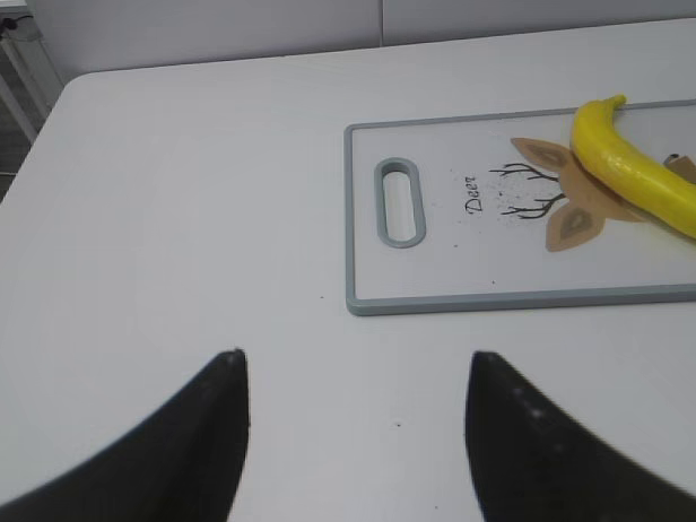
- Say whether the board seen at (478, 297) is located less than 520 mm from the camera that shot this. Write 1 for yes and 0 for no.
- 1
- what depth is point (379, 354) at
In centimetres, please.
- 39.5 cm
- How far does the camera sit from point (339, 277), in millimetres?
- 442 mm
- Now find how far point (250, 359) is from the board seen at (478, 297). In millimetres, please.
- 173 mm
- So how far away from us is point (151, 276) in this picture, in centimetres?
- 45.8 cm
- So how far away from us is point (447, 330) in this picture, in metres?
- 0.404 m
